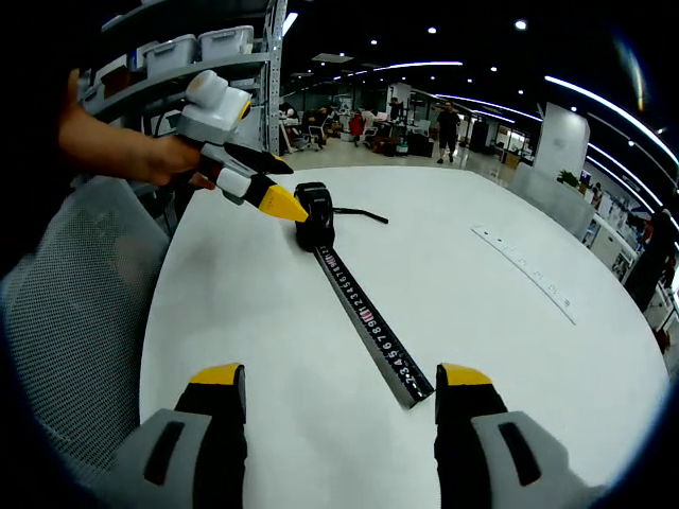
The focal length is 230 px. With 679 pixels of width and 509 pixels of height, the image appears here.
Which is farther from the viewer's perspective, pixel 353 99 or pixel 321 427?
pixel 353 99

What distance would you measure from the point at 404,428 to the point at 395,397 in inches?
1.26

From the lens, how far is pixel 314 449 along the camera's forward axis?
129mm

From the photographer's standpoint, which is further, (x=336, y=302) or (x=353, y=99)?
(x=353, y=99)

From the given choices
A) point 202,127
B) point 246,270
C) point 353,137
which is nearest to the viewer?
point 202,127

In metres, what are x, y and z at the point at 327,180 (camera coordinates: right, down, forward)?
(-0.040, -0.220, 0.578)

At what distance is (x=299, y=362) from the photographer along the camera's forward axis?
19.1 centimetres

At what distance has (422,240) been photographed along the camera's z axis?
37.1 cm

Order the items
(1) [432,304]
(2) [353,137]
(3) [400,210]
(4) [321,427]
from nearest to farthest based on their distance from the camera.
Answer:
(4) [321,427] → (1) [432,304] → (3) [400,210] → (2) [353,137]

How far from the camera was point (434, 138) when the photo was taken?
16.622ft

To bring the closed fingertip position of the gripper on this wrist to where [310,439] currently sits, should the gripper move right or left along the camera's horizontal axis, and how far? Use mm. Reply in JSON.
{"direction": "left", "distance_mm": 29}

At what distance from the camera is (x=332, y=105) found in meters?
5.179

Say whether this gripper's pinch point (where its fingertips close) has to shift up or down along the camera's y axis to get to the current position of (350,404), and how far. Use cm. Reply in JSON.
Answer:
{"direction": "down", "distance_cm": 5.9}

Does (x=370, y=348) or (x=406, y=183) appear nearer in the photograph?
(x=370, y=348)

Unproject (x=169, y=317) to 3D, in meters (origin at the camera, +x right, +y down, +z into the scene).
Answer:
(-0.210, 0.068, 0.207)

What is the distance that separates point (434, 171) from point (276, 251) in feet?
2.453

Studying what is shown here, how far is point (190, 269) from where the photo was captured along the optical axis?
276 mm

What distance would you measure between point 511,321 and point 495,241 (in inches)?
8.98

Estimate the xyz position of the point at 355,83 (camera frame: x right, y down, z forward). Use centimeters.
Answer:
(39.8, -521.4, 500.7)

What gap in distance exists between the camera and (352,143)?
16.745 ft

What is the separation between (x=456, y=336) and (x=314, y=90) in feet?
22.745

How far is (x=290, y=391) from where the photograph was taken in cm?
16.7

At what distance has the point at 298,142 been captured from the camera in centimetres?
423.1

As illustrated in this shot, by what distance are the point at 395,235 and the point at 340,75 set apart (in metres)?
7.032

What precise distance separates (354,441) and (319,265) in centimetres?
21.9

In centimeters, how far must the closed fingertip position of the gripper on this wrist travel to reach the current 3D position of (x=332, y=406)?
7.0

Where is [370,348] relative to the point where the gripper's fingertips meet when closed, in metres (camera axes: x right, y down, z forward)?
(0.023, 0.022, 0.079)
